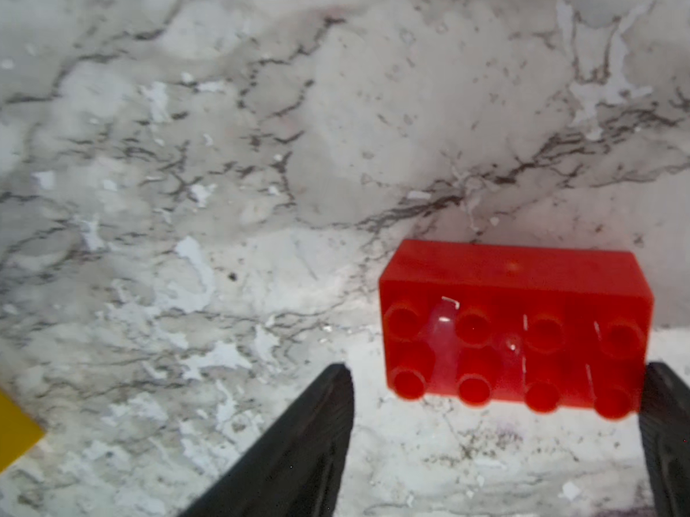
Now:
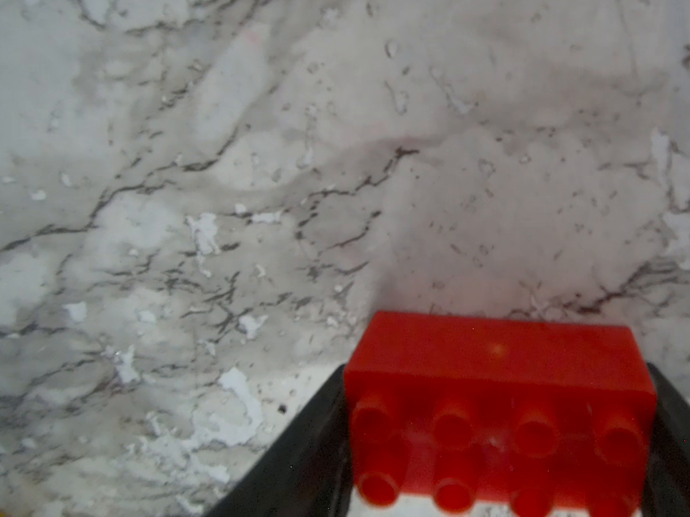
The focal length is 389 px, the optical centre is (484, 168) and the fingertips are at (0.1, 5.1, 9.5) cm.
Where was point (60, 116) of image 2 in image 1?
out of view
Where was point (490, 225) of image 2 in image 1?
[413, 94]
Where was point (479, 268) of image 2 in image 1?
[404, 138]
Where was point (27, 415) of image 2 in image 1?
[7, 281]
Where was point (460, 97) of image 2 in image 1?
out of view
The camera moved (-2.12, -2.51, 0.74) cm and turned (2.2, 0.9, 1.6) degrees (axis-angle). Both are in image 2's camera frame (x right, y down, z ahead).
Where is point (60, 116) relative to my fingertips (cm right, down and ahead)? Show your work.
Same point in image 1: out of view, so can't triangulate
Estimated depth ≈ 9.2 cm
Right of the camera = (x − centre x) × depth ÷ focal length = (60 − 484) × 9.2 ÷ 389 = -10.0 cm
Down from the camera = (y − centre y) × depth ÷ focal length = (116 − 168) × 9.2 ÷ 389 = -1.2 cm
From the fingertips = (right, down, depth) − fingertips = (-10.0, -1.2, 9.2) − (0.1, 5.1, 9.5) = (-10.1, -6.3, -0.3) cm
Between the fingers? no
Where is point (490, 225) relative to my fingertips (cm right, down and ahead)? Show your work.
Same point in image 1: (413, 94)
Lens distortion: small, but non-square pixels can throw off triangulation
Estimated depth ≈ 8.9 cm
Right of the camera = (x − centre x) × depth ÷ focal length = (490 − 484) × 8.9 ÷ 389 = 0.1 cm
Down from the camera = (y − centre y) × depth ÷ focal length = (225 − 168) × 8.9 ÷ 389 = 1.3 cm
From the fingertips = (right, down, depth) − fingertips = (0.1, 1.3, 8.9) − (0.1, 5.1, 9.5) = (0.0, -3.8, -0.6) cm
Between the fingers? no
